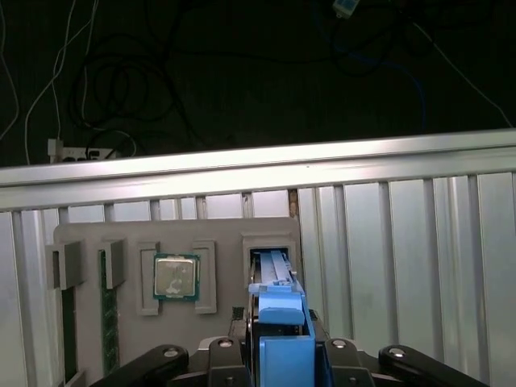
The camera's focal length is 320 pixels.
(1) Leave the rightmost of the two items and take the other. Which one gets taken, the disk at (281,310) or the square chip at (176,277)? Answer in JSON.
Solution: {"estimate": "the square chip"}
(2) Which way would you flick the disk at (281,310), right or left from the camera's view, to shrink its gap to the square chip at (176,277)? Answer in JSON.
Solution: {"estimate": "left"}
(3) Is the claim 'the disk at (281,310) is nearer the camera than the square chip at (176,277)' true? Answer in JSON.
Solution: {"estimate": "yes"}
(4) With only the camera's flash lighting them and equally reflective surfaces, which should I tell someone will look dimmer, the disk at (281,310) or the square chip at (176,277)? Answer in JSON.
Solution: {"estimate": "the square chip"}
